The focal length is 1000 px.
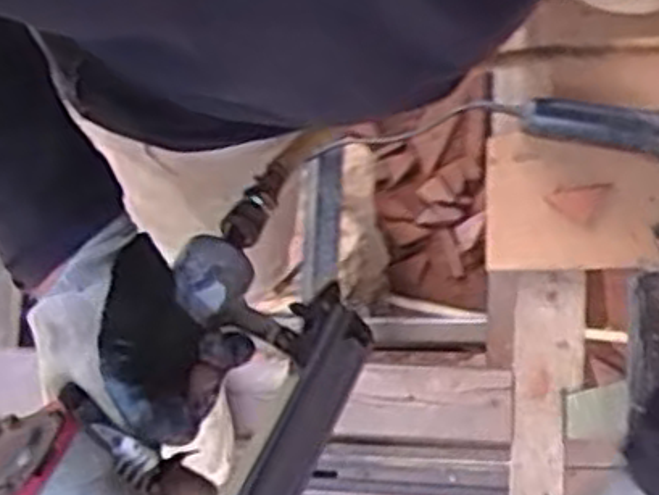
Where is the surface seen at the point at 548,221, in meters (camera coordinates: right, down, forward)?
(0.287, -0.033, 1.296)

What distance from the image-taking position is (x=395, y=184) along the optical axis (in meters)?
2.043

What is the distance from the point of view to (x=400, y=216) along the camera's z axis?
2.027m

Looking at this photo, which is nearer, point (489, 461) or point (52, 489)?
point (52, 489)

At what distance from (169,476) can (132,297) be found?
0.095 m

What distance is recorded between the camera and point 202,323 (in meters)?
0.534

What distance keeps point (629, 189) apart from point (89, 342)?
3.187 feet

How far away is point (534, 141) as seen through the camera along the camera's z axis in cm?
130.8

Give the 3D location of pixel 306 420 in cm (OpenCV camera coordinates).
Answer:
(-1.3, 10.2, 58.4)

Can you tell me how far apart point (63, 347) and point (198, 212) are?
0.250 meters

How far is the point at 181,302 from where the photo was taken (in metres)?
0.531

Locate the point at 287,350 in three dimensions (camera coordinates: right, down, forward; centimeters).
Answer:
(-2.4, 6.1, 58.1)

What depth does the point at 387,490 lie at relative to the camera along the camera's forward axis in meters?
1.821

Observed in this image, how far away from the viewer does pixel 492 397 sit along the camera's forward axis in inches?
49.96

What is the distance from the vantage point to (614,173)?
1298mm

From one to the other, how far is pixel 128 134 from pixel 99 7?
0.938ft

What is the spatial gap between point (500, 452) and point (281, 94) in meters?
1.472

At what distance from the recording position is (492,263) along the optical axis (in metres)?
1.305

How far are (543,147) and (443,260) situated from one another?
28.38 inches
